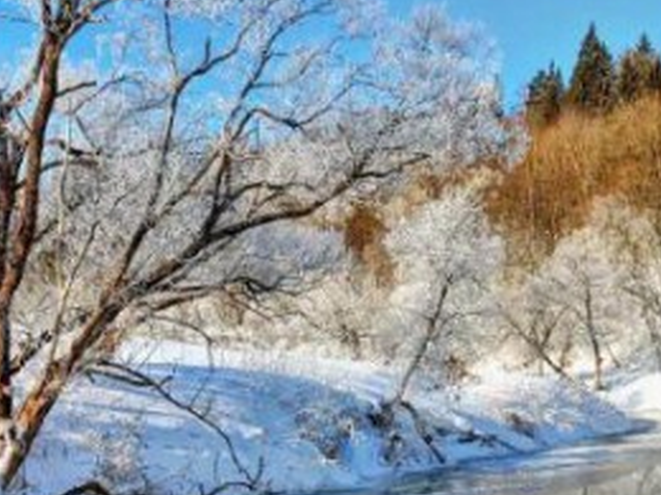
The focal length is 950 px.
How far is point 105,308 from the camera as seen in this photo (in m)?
10.9

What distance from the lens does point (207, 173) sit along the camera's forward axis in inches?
506

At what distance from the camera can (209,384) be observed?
1777 cm

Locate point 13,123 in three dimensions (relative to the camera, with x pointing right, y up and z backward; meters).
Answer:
(-3.78, 1.49, -11.43)

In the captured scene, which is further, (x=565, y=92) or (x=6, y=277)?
(x=565, y=92)

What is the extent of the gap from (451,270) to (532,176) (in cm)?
3433

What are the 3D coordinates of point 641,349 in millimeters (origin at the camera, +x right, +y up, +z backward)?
(15444, -5036, -46629)

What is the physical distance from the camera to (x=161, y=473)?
44.6ft

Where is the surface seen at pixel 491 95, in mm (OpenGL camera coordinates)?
(2202, 2074, -12837)

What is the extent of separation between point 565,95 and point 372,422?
53316 mm

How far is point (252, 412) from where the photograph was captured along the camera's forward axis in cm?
1720

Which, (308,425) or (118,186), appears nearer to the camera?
(118,186)

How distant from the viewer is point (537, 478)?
17.0 metres

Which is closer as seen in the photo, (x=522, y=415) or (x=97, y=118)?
(x=97, y=118)

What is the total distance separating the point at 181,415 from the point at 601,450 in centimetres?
1118

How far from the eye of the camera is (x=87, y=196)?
12351 millimetres

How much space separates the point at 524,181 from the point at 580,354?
1190cm

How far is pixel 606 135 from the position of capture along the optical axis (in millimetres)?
54758

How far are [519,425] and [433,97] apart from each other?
45.4ft

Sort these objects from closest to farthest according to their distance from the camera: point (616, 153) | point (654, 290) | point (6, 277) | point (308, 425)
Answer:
1. point (6, 277)
2. point (308, 425)
3. point (654, 290)
4. point (616, 153)

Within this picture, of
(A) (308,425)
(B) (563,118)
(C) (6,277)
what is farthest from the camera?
(B) (563,118)

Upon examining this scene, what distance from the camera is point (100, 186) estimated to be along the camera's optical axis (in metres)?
11.9

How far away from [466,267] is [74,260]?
14.7m
